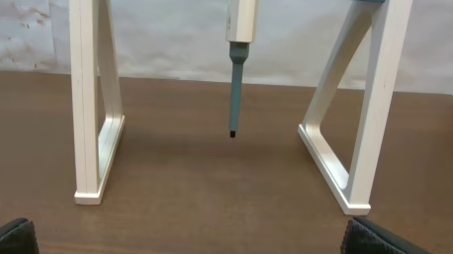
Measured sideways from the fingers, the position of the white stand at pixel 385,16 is 166 mm to the right.
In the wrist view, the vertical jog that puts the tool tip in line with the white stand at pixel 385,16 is 23 mm up.
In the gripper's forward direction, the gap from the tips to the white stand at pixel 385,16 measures 220 mm.
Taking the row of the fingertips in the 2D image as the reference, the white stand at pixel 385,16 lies above it.
